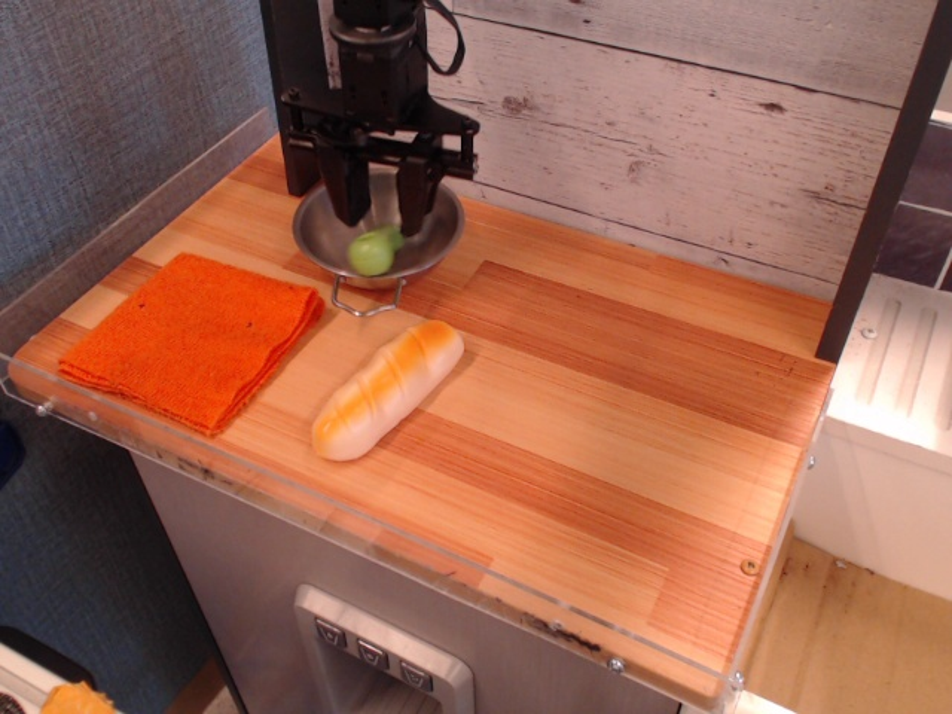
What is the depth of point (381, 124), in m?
0.44
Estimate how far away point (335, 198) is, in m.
0.47
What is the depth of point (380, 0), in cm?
39.5
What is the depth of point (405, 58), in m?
0.43
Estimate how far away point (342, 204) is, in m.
0.48
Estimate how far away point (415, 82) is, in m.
0.45
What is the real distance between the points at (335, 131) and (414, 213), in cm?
5.7
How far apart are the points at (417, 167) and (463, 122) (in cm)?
3.1
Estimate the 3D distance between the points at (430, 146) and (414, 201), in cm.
3.0
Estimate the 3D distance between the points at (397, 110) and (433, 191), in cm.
5.9
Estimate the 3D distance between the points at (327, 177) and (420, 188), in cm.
5.1
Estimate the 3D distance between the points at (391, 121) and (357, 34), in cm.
4.4
